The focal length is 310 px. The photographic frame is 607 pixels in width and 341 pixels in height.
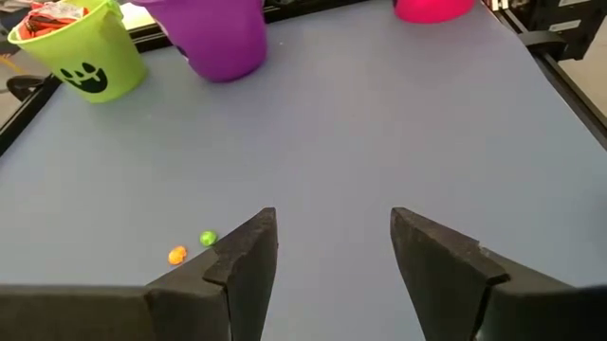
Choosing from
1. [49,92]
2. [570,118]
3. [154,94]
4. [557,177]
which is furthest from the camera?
[49,92]

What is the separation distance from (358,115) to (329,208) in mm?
121

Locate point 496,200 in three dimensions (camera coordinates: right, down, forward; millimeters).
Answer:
(150, 21, 240)

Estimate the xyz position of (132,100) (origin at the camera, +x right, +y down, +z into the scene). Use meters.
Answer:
(-0.264, -0.111, 0.465)

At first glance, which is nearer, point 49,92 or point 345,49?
point 345,49

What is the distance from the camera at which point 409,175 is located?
0.893ft

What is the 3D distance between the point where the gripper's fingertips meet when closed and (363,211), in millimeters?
156

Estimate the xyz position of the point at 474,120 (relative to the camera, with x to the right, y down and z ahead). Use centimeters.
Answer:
(16.3, -5.1, 29.4)

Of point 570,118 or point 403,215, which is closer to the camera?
point 403,215

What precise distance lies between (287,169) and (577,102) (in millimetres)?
280

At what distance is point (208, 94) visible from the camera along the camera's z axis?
16.85 inches

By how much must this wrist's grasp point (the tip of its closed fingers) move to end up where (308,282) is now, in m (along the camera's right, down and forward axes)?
(-0.008, 0.063, 0.123)

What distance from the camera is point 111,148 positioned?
1.312 ft

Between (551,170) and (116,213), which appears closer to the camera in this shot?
(551,170)

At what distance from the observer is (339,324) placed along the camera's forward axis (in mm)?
210

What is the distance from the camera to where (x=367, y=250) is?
0.781ft

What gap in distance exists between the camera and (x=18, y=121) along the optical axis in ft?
1.599

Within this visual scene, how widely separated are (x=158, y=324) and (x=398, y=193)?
0.245 m

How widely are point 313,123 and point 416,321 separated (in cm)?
21.8

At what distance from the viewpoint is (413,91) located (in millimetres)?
338

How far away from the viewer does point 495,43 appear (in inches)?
14.12

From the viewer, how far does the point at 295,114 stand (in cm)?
35.8

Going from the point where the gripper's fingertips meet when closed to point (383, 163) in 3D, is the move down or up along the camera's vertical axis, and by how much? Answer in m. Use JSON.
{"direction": "up", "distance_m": 0.029}

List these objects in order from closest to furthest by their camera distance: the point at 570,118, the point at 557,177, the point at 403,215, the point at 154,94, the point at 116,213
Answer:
the point at 403,215
the point at 557,177
the point at 570,118
the point at 116,213
the point at 154,94

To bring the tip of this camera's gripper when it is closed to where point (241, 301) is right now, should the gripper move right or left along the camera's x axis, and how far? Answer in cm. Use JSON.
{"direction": "left", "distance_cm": 2.4}

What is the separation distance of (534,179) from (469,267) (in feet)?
0.767

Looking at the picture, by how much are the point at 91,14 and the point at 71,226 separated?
27.8 centimetres
